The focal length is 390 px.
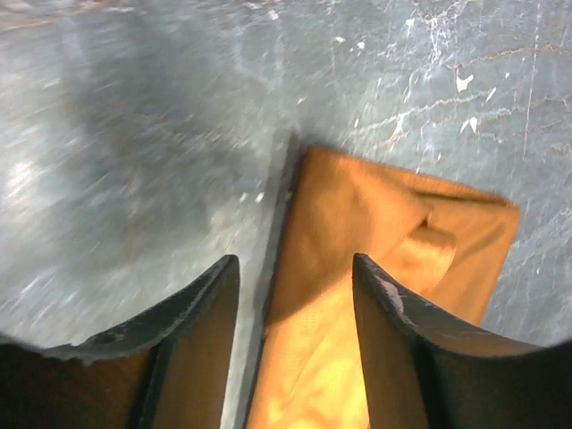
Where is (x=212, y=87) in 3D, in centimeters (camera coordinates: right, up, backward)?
(-2.7, 4.7, -14.5)

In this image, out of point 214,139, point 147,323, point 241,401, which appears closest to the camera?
point 147,323

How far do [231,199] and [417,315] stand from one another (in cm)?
10.0

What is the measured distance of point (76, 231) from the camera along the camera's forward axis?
0.15m

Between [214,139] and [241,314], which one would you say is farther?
[241,314]

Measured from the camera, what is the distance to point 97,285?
0.16 meters

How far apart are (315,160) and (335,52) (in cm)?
4.5

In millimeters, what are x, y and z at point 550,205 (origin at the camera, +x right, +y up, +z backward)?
(187, 7, -264)

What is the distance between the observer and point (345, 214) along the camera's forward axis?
167 millimetres

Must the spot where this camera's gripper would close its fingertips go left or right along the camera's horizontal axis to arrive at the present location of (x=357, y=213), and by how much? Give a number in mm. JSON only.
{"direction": "right", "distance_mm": 28}

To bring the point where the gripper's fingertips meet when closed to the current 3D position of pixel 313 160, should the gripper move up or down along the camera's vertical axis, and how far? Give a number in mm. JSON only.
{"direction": "up", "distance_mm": 43}

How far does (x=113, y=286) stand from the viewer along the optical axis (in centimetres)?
16.0

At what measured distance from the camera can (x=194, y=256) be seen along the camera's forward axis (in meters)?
0.17

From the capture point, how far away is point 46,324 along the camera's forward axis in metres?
0.15

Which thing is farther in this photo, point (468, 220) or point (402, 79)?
point (468, 220)

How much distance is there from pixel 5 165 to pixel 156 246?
5.8 cm

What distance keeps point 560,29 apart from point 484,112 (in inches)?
2.43

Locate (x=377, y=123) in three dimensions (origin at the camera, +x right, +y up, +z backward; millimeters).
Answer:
(43, 43, -180)

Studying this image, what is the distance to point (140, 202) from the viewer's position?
0.495 ft

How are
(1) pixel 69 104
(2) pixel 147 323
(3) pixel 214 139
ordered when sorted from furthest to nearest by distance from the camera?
1. (3) pixel 214 139
2. (1) pixel 69 104
3. (2) pixel 147 323

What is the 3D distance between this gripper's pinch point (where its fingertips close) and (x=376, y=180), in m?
0.05

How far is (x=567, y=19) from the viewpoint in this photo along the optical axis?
0.20 m

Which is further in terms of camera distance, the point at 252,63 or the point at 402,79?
the point at 402,79

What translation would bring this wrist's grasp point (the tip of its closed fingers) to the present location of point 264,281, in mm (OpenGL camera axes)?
(-13, -14, -40)

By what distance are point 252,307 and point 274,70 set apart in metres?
0.11

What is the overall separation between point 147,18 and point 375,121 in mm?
104

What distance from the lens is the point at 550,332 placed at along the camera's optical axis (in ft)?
1.12
